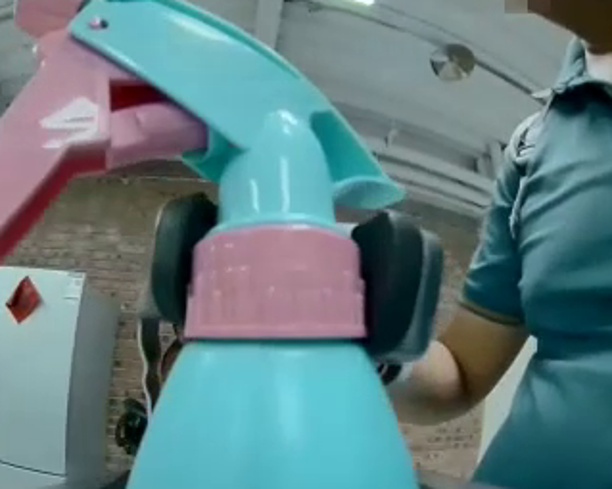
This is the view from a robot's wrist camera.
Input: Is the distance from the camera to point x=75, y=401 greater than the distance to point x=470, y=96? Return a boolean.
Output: False
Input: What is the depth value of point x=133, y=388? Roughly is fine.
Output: About 1.3 m.
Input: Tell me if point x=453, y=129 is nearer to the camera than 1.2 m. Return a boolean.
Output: False
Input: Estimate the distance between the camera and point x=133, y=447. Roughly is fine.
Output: About 0.7 m.
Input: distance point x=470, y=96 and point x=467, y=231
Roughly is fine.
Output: About 1.0 m.
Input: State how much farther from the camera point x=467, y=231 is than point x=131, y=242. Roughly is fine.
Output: About 0.7 m.
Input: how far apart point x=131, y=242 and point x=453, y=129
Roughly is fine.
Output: About 2.2 m.
